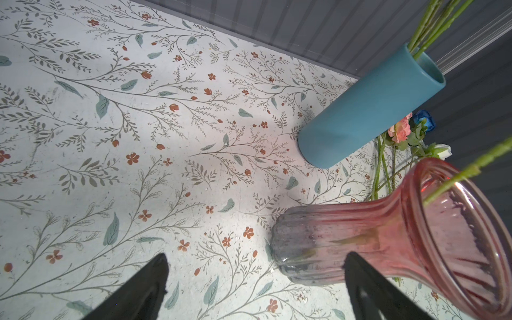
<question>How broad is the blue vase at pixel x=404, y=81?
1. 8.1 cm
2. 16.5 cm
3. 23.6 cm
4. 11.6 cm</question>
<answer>1</answer>
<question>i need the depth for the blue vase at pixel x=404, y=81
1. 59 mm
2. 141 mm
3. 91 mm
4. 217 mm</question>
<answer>4</answer>
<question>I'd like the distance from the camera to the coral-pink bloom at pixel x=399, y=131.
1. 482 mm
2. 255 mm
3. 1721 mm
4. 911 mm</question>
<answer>1</answer>
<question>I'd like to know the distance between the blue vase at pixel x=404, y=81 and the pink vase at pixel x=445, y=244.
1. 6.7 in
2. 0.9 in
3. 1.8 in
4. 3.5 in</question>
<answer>1</answer>
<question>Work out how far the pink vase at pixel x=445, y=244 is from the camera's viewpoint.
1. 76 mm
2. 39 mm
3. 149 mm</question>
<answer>3</answer>
